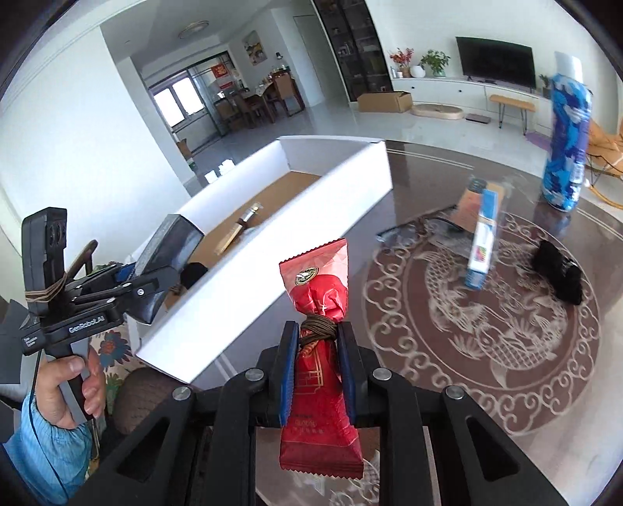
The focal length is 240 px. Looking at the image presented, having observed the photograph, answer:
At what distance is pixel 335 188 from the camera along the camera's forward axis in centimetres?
33.9

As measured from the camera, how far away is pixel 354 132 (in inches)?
91.44

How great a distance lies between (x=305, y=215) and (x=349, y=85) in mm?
3705

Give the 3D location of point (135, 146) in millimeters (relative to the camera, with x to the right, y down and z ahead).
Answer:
(-1553, -1019, 1427)

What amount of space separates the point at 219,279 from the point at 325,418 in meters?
0.225

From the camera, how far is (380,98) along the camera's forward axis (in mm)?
2329

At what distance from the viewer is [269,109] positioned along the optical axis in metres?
3.683

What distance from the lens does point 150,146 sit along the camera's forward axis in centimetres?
152.9

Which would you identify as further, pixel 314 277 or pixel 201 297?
pixel 201 297

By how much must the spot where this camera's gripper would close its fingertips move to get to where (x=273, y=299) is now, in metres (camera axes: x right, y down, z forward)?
(-0.062, 0.015, 0.213)

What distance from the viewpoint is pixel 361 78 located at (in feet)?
8.652

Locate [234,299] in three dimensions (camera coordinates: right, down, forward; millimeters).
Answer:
(-106, 45, 296)

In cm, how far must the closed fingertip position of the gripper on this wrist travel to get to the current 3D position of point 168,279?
16.4

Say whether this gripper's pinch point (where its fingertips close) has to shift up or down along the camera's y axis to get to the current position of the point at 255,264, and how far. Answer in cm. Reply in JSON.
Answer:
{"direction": "up", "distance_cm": 3.7}

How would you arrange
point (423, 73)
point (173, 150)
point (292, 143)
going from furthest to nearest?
point (173, 150)
point (423, 73)
point (292, 143)

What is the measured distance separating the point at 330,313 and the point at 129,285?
0.210 metres

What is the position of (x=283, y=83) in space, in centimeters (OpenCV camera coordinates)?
(-58.8, -326.8, 335.5)

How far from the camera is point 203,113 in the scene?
4.264 metres

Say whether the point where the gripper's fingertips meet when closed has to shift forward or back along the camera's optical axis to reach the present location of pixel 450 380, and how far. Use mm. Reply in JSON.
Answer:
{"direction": "forward", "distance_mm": 72}

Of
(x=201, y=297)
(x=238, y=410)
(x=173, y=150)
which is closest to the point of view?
(x=238, y=410)

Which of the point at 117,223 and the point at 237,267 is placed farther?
the point at 117,223

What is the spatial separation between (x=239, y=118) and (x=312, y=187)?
17.129 ft

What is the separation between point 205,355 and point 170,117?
581.8 centimetres

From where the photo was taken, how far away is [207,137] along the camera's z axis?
459.7 cm

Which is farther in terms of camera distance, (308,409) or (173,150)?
(173,150)

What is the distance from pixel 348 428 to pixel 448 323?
0.709ft

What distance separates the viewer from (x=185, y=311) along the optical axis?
25.2 centimetres
